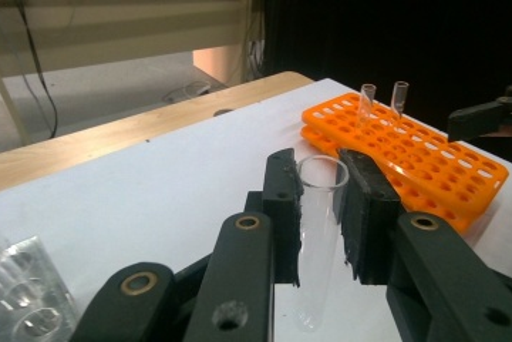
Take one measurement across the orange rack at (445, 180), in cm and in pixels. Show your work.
Actual span ≈ 24.1 cm
Edge pixels: (307, 109), (487, 204)
Apparent span = √((487 - 307)² + (204 - 109)²) = 204 px
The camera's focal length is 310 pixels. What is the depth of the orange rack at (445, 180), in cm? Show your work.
Depth = focal length · actual span / apparent span = 310 · 24.1 / 204 = 36.6 cm
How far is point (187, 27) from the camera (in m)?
1.57
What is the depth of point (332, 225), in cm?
9.8
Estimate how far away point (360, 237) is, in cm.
8.2
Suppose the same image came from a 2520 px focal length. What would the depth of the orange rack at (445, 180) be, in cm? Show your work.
Depth = focal length · actual span / apparent span = 2520 · 24.1 / 204 = 297.7 cm
